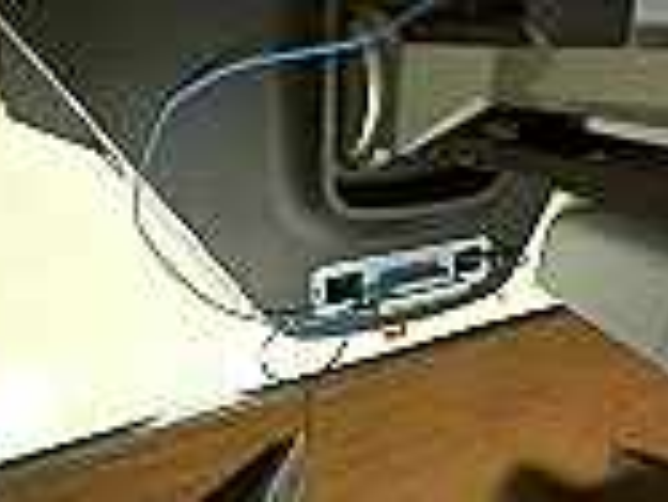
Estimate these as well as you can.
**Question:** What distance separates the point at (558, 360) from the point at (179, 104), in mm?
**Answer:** 1253 mm

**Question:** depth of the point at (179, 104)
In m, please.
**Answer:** 0.380 m

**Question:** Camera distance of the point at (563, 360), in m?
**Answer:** 1.311 m

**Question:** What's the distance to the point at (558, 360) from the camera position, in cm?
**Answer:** 130.2 cm

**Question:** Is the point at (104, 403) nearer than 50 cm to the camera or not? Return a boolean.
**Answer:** false

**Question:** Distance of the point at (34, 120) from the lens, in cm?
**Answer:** 42.3 cm

